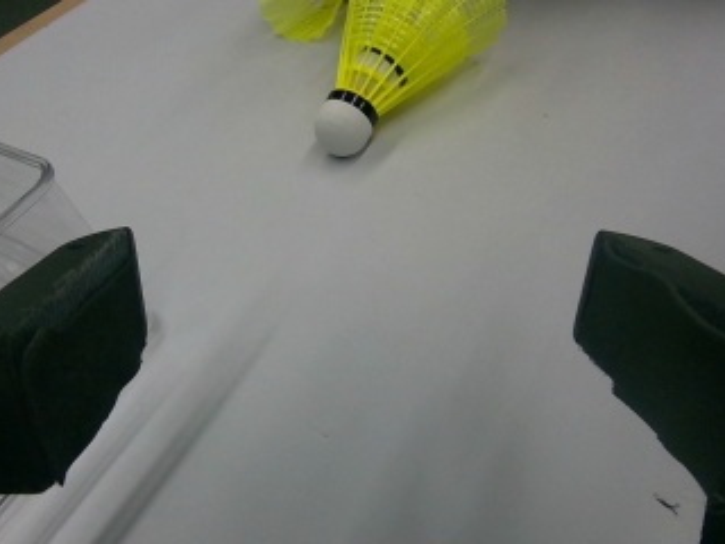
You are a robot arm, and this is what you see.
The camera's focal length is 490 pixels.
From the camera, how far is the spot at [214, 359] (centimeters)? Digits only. 17.8
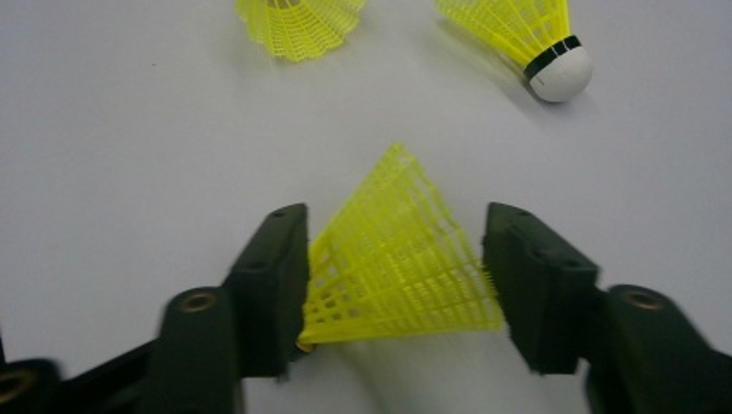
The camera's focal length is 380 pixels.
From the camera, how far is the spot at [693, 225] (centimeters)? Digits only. 16.3
